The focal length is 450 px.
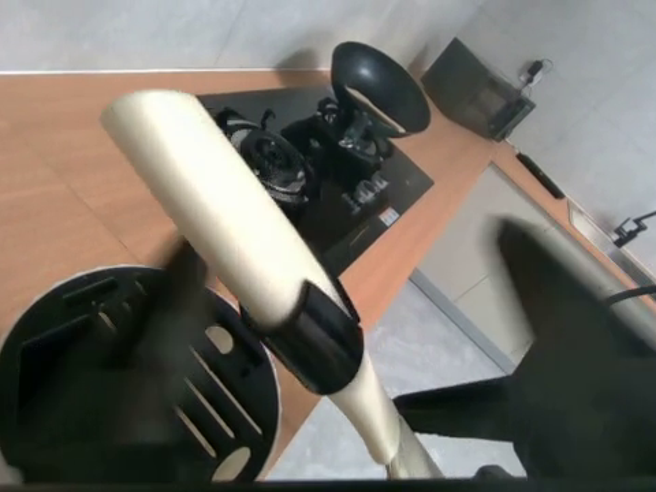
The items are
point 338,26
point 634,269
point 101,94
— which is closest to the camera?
point 101,94

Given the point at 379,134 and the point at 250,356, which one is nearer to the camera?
the point at 250,356

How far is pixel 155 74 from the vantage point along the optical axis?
0.743 metres

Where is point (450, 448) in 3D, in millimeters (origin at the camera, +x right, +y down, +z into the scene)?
(475, 791, 1716)

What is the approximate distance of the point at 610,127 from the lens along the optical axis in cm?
193.1

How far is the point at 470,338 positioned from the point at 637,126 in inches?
48.17

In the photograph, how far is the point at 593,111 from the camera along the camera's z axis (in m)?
1.929

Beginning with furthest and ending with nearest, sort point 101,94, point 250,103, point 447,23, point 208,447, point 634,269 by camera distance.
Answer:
point 634,269 → point 447,23 → point 250,103 → point 101,94 → point 208,447

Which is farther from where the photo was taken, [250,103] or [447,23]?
[447,23]

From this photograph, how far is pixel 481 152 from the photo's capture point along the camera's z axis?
67.74 inches

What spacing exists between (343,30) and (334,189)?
502mm

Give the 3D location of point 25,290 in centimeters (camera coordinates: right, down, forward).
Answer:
(-28.0, 4.1, 40.3)

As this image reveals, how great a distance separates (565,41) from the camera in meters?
1.863

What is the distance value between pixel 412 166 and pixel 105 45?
29.23 inches

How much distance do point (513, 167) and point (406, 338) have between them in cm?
89.2

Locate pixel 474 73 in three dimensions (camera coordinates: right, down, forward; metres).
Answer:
(0.540, -0.637, 1.643)

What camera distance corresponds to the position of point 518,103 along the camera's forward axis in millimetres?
1786

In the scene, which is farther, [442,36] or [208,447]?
[442,36]

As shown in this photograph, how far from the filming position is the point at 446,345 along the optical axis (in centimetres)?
223.5

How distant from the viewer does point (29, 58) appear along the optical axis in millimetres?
569

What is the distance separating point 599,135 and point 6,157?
2.175 metres

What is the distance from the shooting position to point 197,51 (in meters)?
0.778

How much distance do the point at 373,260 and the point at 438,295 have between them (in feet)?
5.112
